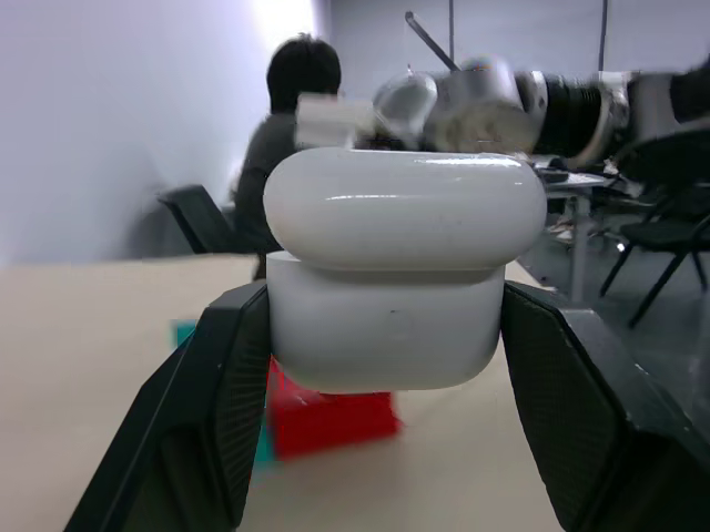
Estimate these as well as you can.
please estimate depth for the point at (499,214)
Round it.
0.08 m
please estimate depth for the point at (624,169)
Round it.
0.33 m
please estimate depth for the point at (406,415)
Round it.
0.29 m
